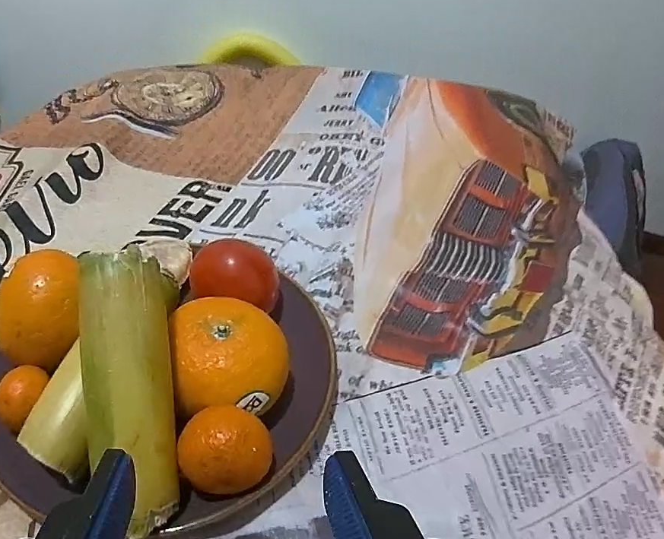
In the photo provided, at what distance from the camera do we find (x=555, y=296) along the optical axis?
0.302 metres

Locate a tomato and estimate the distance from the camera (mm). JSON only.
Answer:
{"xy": [234, 275], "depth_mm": 236}

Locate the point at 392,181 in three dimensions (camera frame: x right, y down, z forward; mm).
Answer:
(50, -72, 380)

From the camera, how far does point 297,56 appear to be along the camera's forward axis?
1220mm

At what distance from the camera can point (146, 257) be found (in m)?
0.176

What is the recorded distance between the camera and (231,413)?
0.170 metres

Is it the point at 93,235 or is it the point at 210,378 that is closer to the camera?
the point at 210,378

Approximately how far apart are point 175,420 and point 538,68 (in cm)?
137.4

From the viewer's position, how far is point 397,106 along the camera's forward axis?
0.488 metres

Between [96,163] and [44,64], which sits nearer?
[96,163]

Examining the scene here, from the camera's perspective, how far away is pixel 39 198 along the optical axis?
0.348 m

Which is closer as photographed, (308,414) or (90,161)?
(308,414)

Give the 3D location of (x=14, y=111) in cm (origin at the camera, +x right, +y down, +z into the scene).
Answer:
(-102.6, -59.5, 127.5)

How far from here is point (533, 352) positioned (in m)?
0.262

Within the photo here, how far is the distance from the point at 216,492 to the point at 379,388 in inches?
4.02

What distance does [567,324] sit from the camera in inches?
11.01

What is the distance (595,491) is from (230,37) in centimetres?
130.3

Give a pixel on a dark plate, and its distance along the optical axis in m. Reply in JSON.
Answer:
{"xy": [312, 332], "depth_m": 0.246}

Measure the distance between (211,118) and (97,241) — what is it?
0.218 metres
